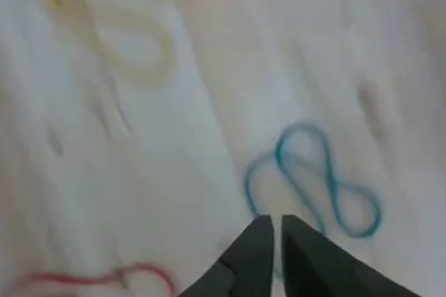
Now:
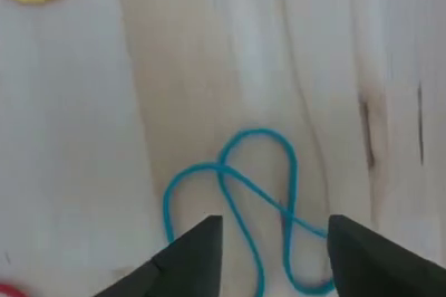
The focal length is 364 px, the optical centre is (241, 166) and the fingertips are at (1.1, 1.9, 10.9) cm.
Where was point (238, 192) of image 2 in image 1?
[293, 170]
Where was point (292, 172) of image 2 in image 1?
[327, 152]
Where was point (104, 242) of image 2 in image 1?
[208, 221]
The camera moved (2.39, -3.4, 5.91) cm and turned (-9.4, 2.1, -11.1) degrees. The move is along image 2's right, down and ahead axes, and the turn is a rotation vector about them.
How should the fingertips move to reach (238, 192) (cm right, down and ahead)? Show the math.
Match in image 1: (293, 170)
Lens distortion: small
Corrected for the turn = (293, 170) rotated by (9.4, -2.1, 11.1) degrees = (284, 119)
Disparity in y = 119 - 192 = -73 px
Pixels from centre = 119 - 166 = -47 px
Depth = (focal length · move down - pixels from centre · move ahead) / disparity = (364 · (-3.4) - (-47) · 5.91) / (-73) = (-1237.6 - (-277.77)) / (-73) = -959.83 / (-73) = 13.1 cm
Right of the camera = (x - centre x) · depth / focal length = (238 - 241) · 13.1 / 364 = -0.1 cm
Down from the camera = (y - centre y) · depth / focal length = (192 - 166) · 13.1 / 364 = 0.9 cm
Offset = (right, down, depth) - fingertips = (-0.1, 0.9, 13.1) - (1.1, 1.9, 10.9) = (-1.2, -1.0, 2.2) cm
Between the fingers? no
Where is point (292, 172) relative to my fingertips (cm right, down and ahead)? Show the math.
Match in image 1: (327, 152)
Lens distortion: small
Corrected for the turn = (327, 152) rotated by (9.4, -2.1, 11.1) degrees = (321, 108)
Disparity in y = 108 - 172 = -64 px
Pixels from centre = 108 - 166 = -58 px
Depth = (focal length · move down - pixels from centre · move ahead) / disparity = (364 · (-3.4) - (-58) · 5.91) / (-64) = (-1237.6 - (-342.78)) / (-64) = -894.82 / (-64) = 14.0 cm
Right of the camera = (x - centre x) · depth / focal length = (292 - 241) · 14.0 / 364 = 2.0 cm
Down from the camera = (y - centre y) · depth / focal length = (172 - 166) · 14.0 / 364 = 0.2 cm
Offset = (right, down, depth) - fingertips = (2.0, 0.2, 14.0) - (1.1, 1.9, 10.9) = (0.9, -1.7, 3.1) cm
Between the fingers? no
